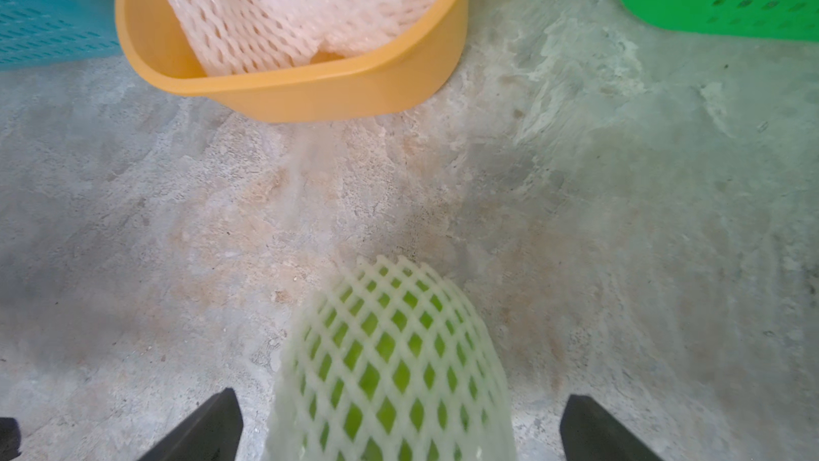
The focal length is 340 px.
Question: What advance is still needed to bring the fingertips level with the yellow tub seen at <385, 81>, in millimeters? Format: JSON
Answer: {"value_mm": 85}

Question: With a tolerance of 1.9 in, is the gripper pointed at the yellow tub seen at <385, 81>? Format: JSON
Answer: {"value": false}

